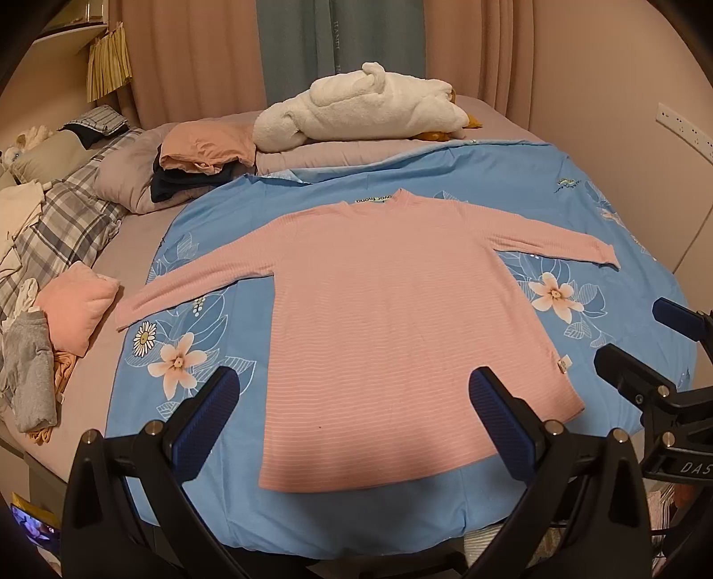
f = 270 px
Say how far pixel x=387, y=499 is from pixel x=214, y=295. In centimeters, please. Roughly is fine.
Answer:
39
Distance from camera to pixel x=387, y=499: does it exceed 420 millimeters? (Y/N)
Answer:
N
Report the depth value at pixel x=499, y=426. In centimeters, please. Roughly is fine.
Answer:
8
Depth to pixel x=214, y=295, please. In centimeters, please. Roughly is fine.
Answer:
42
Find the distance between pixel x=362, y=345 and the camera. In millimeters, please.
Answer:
337
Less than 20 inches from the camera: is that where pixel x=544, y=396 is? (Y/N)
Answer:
Y
